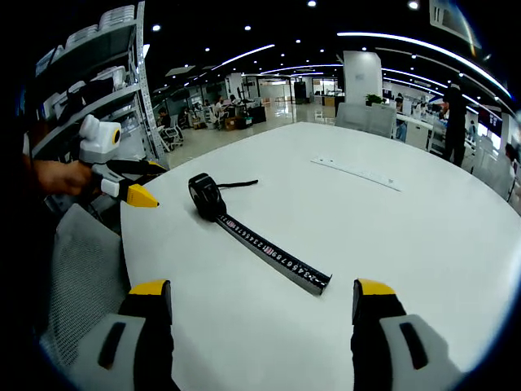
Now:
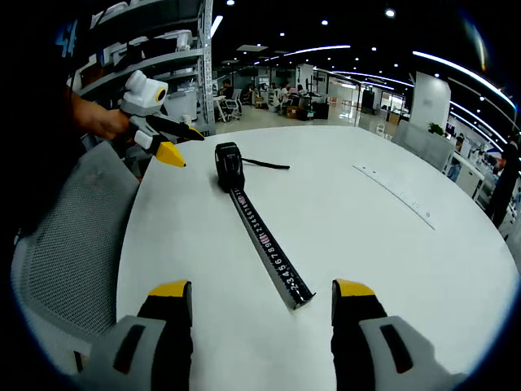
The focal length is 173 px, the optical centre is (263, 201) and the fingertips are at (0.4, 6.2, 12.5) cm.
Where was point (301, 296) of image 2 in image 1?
[321, 281]
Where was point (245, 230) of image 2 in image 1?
[248, 250]
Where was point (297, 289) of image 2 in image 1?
[315, 278]
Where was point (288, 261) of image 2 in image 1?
[297, 259]
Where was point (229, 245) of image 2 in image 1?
[241, 267]
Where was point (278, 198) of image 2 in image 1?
[261, 212]
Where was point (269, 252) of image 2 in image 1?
[279, 260]
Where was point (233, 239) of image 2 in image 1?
[240, 260]
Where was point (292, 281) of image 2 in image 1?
[308, 274]
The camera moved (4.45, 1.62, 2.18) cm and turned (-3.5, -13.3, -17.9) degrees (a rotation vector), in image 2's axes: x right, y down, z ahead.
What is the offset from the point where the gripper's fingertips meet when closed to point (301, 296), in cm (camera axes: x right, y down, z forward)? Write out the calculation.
In image 1: (321, 281)
Lens distortion: large, but it mostly cancels out here
Without the rotation = (321, 281) rotated by (3.5, 13.3, 17.9) degrees = (338, 296)
Disparity in x = 338 − 301 = 37 px
Pixels from centre = 338 − 263 = 75 px
Depth = (focal length × move right − pixels from centre × move ahead) / disparity = (173 × 4.45 − 75 × 2.18) / 37 = (769.85 − 163.5) / 37 = 606.35 / 37 = 16.4 cm
Right of the camera ≈ 4.1 cm
Down from the camera ≈ 10.3 cm
From the fingertips = (right, down, depth) − fingertips = (4.1, 10.3, 16.4) − (0.4, 6.2, 12.5) = (3.7, 4.1, 3.9) cm
Between the fingers? no
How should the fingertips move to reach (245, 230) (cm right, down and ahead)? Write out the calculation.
In image 1: (248, 250)
Lens distortion: small
Without the rotation = (248, 250) rotated by (3.5, 13.3, 17.9) degrees = (275, 238)
Disparity in x = 275 − 245 = 30 px
Pixels from centre = 275 − 263 = 12 px
Depth = (focal length × move right − pixels from centre × move ahead) / disparity = (173 × 4.45 − 12 × 2.18) / 30 = (769.85 − 26.16) / 30 = 743.69 / 30 = 24.8 cm
Right of the camera ≈ -2.7 cm
Down from the camera ≈ 4.3 cm
From the fingertips = (right, down, depth) − fingertips = (-2.7, 4.3, 24.8) − (0.4, 6.2, 12.5) = (-3.1, -1.9, 12.3) cm
Between the fingers? no
